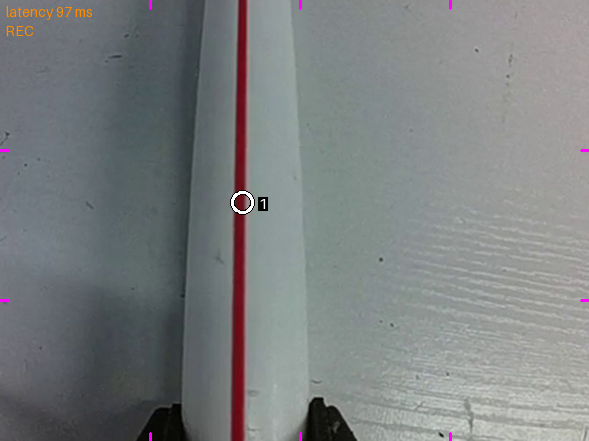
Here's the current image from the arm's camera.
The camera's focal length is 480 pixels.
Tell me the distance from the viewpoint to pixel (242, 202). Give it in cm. ~11.0 centimeters
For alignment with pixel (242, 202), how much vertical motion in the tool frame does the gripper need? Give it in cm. up 3.5 centimeters
